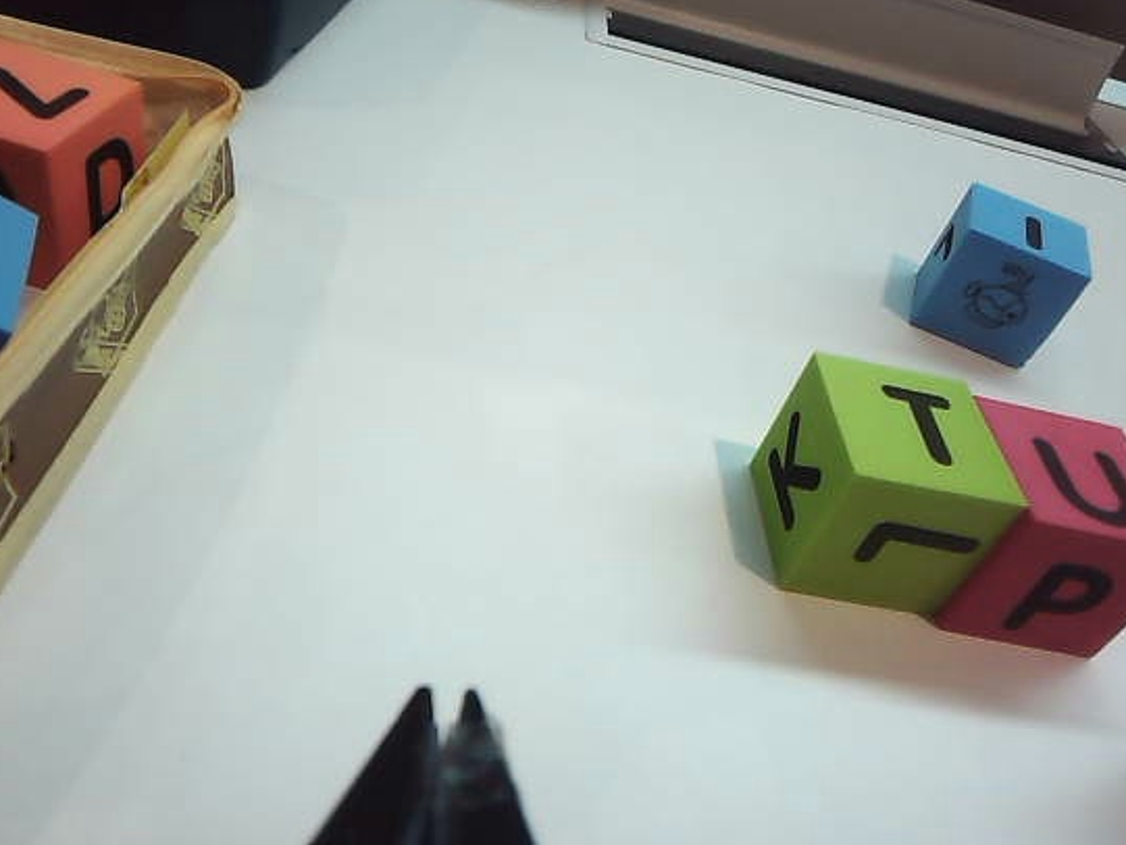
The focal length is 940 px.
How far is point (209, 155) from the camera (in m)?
0.296
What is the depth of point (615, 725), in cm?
22.9
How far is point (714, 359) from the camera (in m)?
0.356
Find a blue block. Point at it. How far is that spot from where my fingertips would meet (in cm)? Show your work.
Where the fingertips would meet: at (443, 726), depth: about 9.5 cm
Blue block: at (1006, 271), depth: about 38.2 cm
Forward = object depth - fingertip depth = 38.2 - 9.5 = 28.7 cm
Right of the fingertips: about 19.8 cm
Down from the fingertips: about -6.9 cm
Distance = sqrt(forward^2 + right^2 + down^2) = sqrt(28.7^2 + 19.8^2 + (-6.9)^2) = 35.5 cm
